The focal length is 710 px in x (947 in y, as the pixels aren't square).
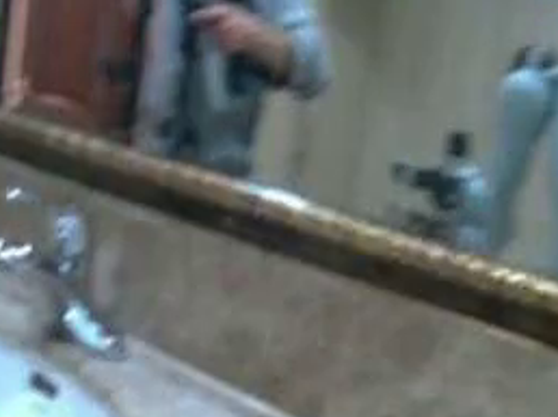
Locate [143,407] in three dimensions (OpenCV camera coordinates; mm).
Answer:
(-135, 149, 684)

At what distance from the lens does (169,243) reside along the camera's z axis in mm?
843

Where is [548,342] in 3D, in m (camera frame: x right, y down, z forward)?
(0.242, 0.092, 0.636)

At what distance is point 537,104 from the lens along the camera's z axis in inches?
56.36

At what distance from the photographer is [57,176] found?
93.7 cm

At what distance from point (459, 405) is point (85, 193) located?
514mm

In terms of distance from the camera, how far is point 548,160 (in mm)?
1428

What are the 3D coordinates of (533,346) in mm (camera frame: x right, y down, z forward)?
(231, 96, 642)

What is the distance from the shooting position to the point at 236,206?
0.789 m

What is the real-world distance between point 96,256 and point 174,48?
964mm

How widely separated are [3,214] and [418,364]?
617 mm

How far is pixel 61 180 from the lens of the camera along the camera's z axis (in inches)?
36.77

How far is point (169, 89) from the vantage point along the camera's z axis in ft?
5.921

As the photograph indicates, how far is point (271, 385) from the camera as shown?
0.768 meters

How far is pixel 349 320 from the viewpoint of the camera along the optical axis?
0.729 metres
